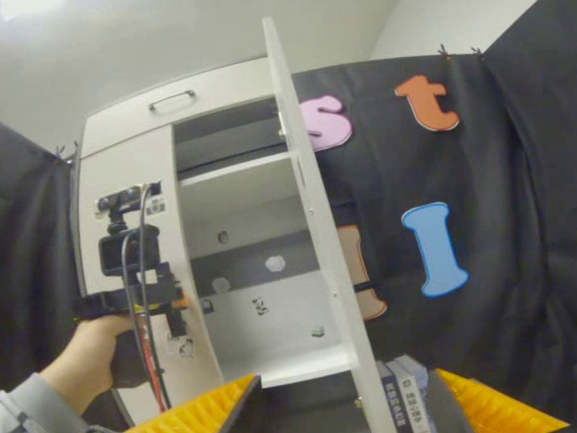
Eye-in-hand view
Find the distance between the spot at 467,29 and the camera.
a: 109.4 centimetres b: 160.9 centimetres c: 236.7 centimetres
a
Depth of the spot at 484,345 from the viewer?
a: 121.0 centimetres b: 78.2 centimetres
b
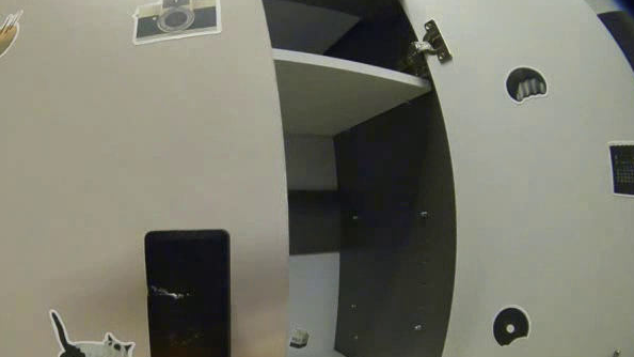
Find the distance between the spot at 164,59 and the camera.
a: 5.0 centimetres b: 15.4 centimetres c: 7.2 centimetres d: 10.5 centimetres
b
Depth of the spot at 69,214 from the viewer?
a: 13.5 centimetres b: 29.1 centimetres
a
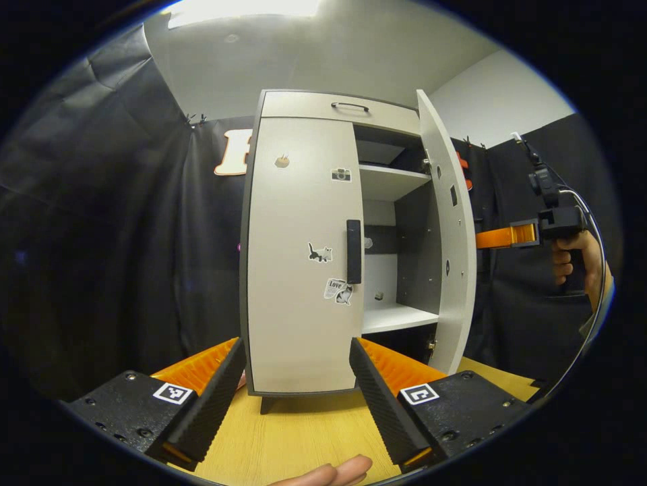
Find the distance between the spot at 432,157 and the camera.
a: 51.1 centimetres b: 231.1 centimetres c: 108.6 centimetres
a
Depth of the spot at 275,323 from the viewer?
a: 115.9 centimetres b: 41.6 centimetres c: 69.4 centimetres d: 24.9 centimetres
b
